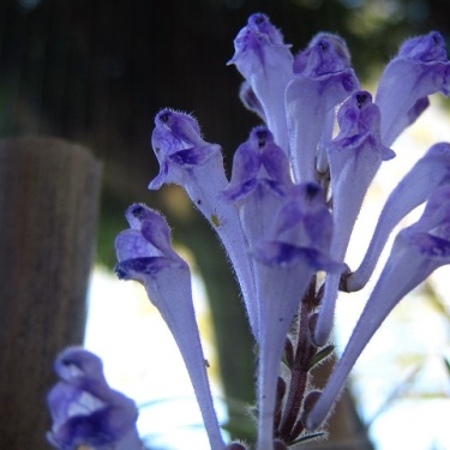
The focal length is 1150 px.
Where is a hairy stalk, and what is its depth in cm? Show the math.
Pixel: (299, 371)
Edges: (288, 443), (311, 286)
Span in the image = sqrt((311 - 288)^2 + (443 - 286)^2) = 159 px
True span: about 1.3 cm
Depth = focal length * true span / span in the image = 1150 * 1.3 / 159 = 9.4 cm
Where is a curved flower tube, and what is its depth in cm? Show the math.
Pixel: (349, 185)
Edges: (321, 343), (366, 91)
Span in the image = sqrt((366 - 321)^2 + (343 - 91)^2) = 256 px
True span: about 2.1 cm
Depth = focal length * true span / span in the image = 1150 * 2.1 / 256 = 9.4 cm
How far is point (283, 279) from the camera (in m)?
0.085
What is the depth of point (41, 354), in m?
0.112
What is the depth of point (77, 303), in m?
0.116
